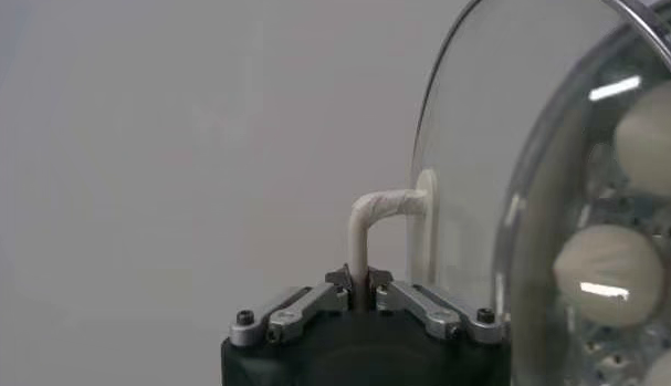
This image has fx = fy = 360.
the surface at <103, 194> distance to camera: 53.8 cm.
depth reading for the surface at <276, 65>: 53.9 cm.
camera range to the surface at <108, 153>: 53.8 cm.
